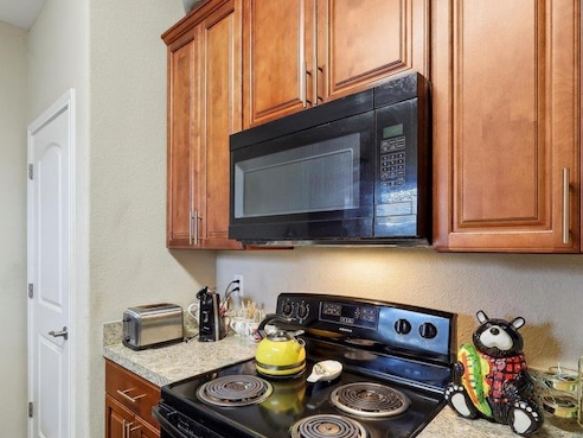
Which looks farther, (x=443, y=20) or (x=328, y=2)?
(x=328, y=2)

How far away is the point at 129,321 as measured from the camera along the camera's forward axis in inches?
63.6

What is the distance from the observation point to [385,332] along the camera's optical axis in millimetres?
1286

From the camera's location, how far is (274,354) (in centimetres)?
125

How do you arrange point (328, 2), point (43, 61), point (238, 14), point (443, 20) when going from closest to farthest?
point (443, 20)
point (328, 2)
point (238, 14)
point (43, 61)

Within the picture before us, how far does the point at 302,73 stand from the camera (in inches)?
48.9

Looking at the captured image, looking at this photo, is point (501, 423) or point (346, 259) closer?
point (501, 423)

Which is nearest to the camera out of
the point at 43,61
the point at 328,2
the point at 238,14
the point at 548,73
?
the point at 548,73

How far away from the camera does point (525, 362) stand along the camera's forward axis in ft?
3.27

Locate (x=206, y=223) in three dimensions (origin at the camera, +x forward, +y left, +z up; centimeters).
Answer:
(165, 38, -2)

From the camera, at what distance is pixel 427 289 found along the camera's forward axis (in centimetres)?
130

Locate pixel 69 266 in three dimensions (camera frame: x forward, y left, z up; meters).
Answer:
(1.73, 1.05, -0.23)

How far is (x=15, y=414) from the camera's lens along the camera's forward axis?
2.26m

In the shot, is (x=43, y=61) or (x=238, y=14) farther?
(x=43, y=61)

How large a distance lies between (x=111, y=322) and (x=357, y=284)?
44.7 inches

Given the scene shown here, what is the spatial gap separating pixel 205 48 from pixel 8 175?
1588 millimetres

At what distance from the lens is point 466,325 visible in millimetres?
1202

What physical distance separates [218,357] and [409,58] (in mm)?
1278

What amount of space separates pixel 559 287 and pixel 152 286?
167 cm

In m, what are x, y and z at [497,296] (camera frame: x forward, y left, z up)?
(1.14, -0.64, -0.24)

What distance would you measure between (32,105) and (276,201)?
77.1 inches

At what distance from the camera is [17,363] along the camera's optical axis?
2.28 m

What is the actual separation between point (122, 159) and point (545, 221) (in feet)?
5.51
